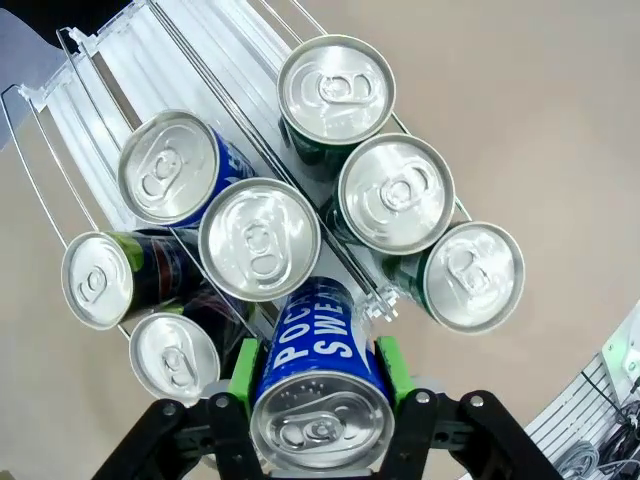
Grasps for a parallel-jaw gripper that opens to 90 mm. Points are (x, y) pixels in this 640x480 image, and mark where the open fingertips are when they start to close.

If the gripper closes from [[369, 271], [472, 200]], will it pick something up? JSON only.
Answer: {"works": true}

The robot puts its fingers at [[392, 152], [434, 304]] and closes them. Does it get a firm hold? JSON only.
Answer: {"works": false, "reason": "too_narrow"}

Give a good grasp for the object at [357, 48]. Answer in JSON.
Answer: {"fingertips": [[356, 279], [462, 180]]}

